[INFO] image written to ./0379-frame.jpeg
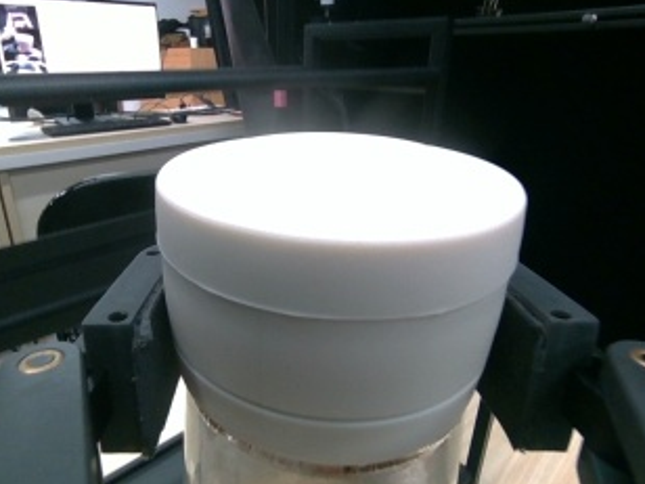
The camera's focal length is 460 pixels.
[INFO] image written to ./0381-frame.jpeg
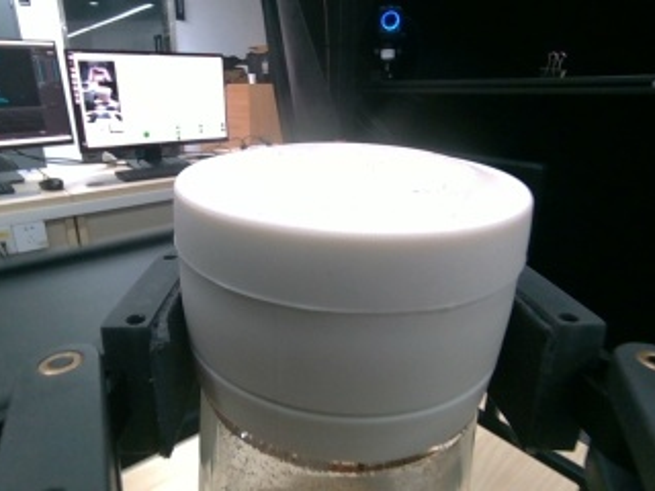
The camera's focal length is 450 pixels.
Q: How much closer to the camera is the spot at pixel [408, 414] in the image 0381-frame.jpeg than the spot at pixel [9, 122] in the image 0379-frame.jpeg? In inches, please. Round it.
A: 60in
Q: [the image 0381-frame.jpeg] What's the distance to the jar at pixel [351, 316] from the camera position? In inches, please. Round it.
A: 2in
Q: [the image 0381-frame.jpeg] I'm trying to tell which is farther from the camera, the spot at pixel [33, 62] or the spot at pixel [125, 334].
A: the spot at pixel [33, 62]
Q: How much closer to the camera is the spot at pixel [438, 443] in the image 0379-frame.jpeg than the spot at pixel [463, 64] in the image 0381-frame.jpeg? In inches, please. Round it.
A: 49in
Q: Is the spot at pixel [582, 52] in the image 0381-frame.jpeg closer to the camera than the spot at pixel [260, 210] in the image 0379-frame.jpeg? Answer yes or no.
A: no
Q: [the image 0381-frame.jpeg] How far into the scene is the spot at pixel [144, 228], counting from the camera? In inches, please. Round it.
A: 60in
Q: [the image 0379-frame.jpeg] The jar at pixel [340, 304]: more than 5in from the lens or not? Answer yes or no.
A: no
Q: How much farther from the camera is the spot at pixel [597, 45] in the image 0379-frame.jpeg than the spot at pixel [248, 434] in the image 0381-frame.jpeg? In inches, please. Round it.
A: 37in
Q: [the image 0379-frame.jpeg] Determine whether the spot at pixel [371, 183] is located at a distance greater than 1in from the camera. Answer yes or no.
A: yes
